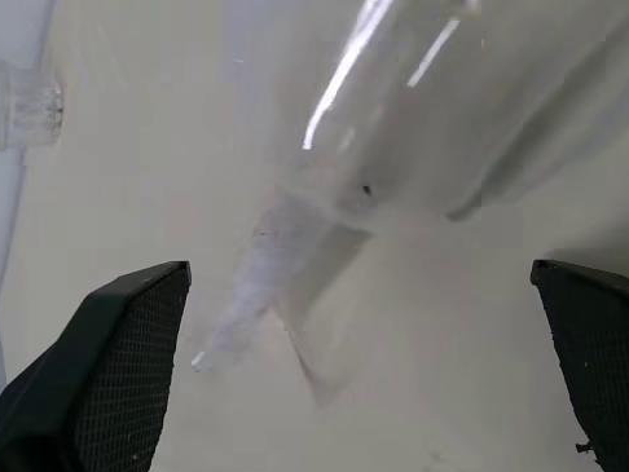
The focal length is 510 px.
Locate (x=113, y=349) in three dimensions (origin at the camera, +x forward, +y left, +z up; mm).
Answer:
(65, 26, -15)

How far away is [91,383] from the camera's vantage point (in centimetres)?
6.0

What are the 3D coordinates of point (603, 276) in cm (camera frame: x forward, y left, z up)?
(8.5, -4.8, -0.7)

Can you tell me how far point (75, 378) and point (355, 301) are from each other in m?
0.108

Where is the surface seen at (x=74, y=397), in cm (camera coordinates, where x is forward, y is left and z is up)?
(5.7, 2.7, -1.8)

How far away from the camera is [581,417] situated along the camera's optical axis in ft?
0.279

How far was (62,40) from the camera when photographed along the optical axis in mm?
456

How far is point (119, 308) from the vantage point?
0.071m

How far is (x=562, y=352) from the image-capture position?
3.60 inches

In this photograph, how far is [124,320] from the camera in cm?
7.0

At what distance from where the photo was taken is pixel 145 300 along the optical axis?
78mm

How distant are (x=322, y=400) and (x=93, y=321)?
0.387 feet

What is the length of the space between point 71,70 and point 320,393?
0.388 meters

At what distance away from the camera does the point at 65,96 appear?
45.0cm

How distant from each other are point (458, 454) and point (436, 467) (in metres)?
0.011

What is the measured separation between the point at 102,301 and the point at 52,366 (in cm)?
1.3

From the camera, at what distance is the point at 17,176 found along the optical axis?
0.619m
